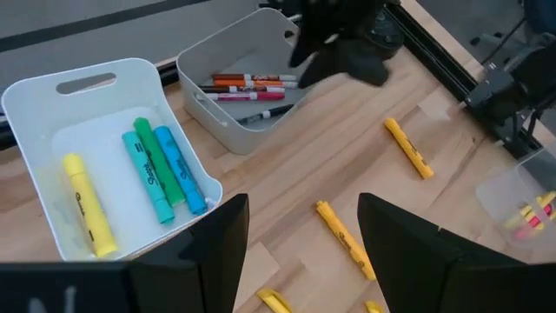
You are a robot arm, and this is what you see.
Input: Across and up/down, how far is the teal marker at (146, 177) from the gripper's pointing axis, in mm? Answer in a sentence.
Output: Aligning the claw with the teal marker at (146, 177) in gripper coordinates takes 162 millimeters to the left and 72 millimeters down.
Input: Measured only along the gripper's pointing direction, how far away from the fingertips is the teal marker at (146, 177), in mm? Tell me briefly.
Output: Approximately 193 millimeters.
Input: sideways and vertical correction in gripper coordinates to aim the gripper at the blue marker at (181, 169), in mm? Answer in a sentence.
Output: To center the blue marker at (181, 169) on the tool axis, the gripper moves 128 millimeters to the left and 70 millimeters down.
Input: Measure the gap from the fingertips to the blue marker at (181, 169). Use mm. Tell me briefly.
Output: Close to 257 millimeters.
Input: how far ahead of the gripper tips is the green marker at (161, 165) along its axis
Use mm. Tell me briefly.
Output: About 209 millimeters along the axis.
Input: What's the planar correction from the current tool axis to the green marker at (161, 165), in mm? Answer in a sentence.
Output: To center the green marker at (161, 165) on the tool axis, the gripper moves 150 millimeters to the left and 64 millimeters down.
